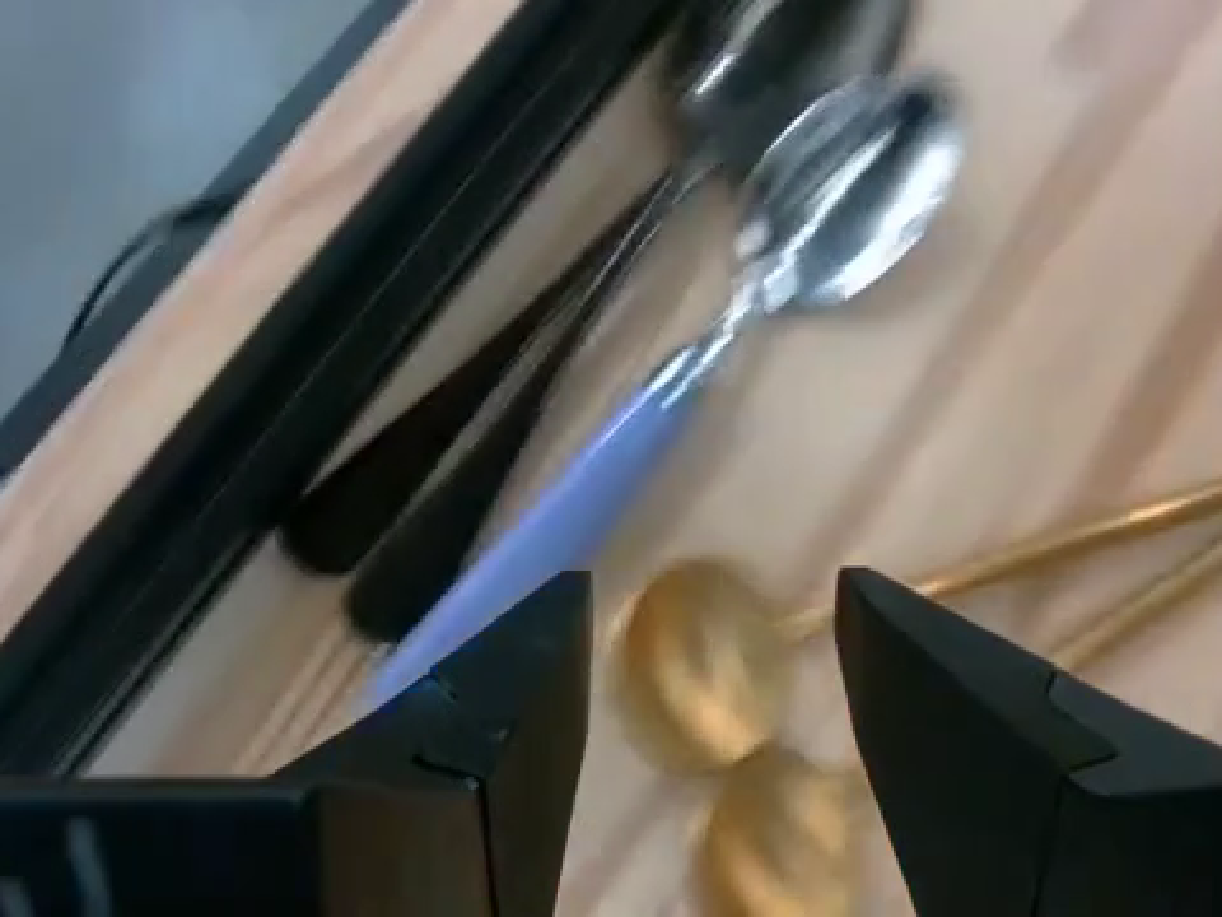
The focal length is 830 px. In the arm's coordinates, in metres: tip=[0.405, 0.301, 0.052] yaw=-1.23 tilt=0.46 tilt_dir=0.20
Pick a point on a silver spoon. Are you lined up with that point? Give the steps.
Silver spoon: pixel (854, 177)
Where the gripper would land: (682, 591)
Error right in the image ≈ 0.034 m
Error up in the image ≈ 0.082 m
Image right, in the arm's axes = (cos(yaw), sin(yaw)) = (cos(-1.23), sin(-1.23)) = (0.334, -0.942)
Image up, in the arm's axes = (-sin(yaw), cos(yaw)) = (0.942, 0.334)
Move = error right × image right + error up × image up = 0.034 × (0.334, -0.942) + 0.082 × (0.942, 0.334) = (0.089, -0.005) m
Goal = tip + move = (0.405, 0.301) + (0.089, -0.005) = (0.494, 0.296) m
Distance to move = √(0.089² + (-0.005)²) = 0.089 m
Lined up (within 0.02 m)? 0.089 ≥ 0.02, so no
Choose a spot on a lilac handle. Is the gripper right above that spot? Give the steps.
Lilac handle: pixel (553, 538)
Where the gripper would land: (682, 591)
Error right in the image ≈ -0.024 m
Error up in the image ≈ 0.011 m
Image right, in the arm's axes = (cos(yaw), sin(yaw)) = (cos(-1.23), sin(-1.23)) = (0.334, -0.942)
Image up, in the arm's axes = (-sin(yaw), cos(yaw)) = (0.942, 0.334)
Move = error right × image right + error up × image up = -0.024 × (0.334, -0.942) + 0.011 × (0.942, 0.334) = (0.002, 0.026) m
Goal = tip + move = (0.405, 0.301) + (0.002, 0.026) = (0.407, 0.327) m
Distance to move = √(0.002² + 0.026²) = 0.026 m
Lined up (within 0.02 m)? 0.026 ≥ 0.02, so no
